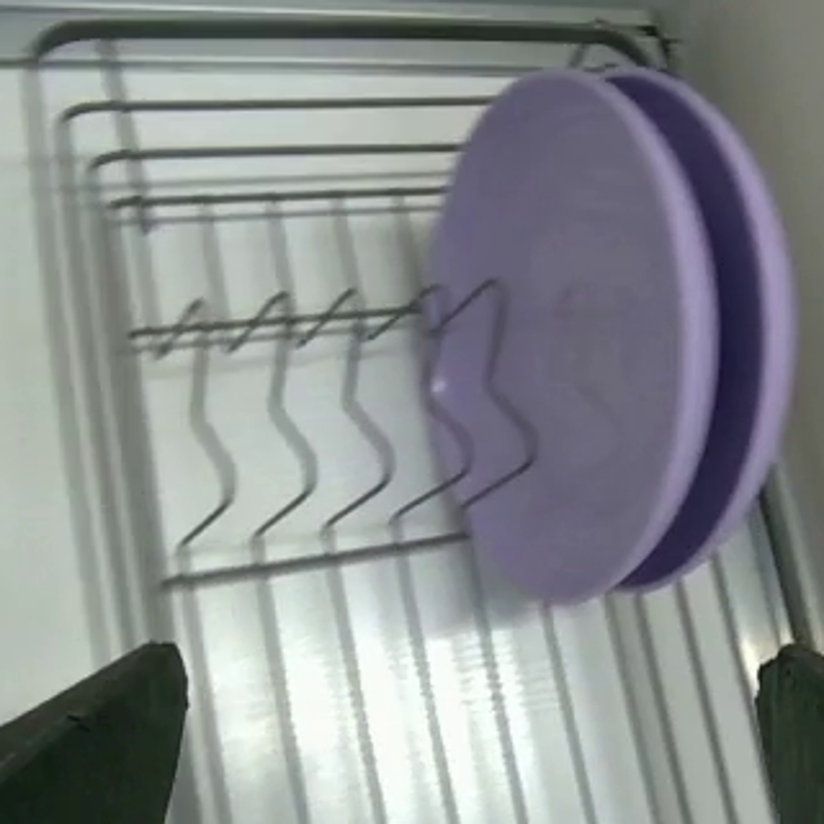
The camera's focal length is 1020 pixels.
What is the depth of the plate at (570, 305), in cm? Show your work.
True size ≈ 18.2 cm
Edge pixels: (565, 72), (580, 597)
Size in the image = √((580 - 565)² + (597 - 72)²) = 525 px
Depth = focal length × true size / size in the image = 1020 × 18.2 / 525 = 35.4 cm
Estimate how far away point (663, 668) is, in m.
0.481
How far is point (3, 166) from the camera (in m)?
0.445
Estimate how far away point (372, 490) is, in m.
0.457
